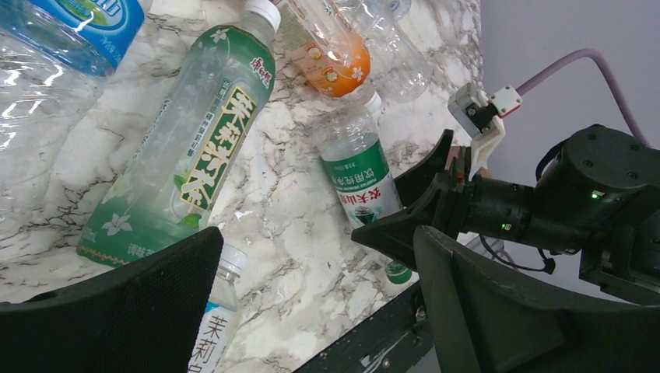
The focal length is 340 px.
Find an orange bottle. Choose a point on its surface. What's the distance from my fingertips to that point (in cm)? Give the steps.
Where the fingertips would meet: at (316, 232), depth ≈ 14.9 cm
Orange bottle: at (321, 42), depth ≈ 29.2 cm
Ahead = object depth - fingertip depth = 29.2 - 14.9 = 14.3 cm
Right of the fingertips ≈ -0.2 cm
Down from the fingertips ≈ -14.8 cm
Straight-line distance = √(ahead² + right² + down²) = √(14.3² + (-0.2)² + (-14.8)²) = 20.6 cm
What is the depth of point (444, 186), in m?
0.28
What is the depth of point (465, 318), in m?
0.09
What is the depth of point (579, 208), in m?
0.26
